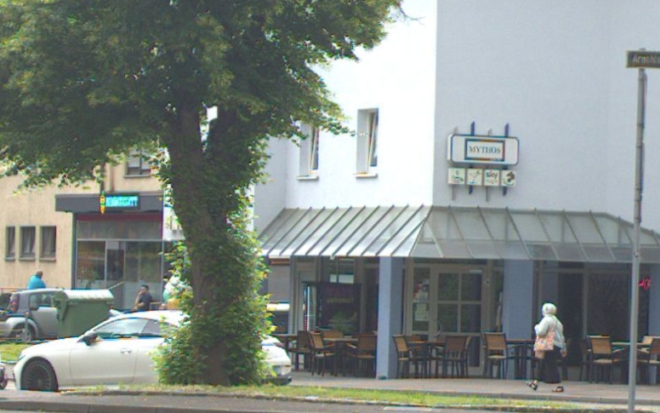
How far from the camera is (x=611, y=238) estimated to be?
57.8 meters

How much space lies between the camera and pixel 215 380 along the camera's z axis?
38689 mm

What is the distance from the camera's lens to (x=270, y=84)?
126 feet

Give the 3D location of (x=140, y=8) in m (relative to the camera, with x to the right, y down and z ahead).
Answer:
(-2.42, -2.51, 37.49)

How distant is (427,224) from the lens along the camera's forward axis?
56.5m

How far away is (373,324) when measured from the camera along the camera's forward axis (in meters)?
63.3

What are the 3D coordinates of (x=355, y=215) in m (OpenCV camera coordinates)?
(0.51, 0.19, 60.06)

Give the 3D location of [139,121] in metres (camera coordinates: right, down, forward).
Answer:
(-2.49, -1.11, 38.44)

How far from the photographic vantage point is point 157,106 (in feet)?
126

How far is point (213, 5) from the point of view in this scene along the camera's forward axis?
123 ft

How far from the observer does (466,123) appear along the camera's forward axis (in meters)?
56.5

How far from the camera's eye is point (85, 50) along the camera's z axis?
3769 centimetres
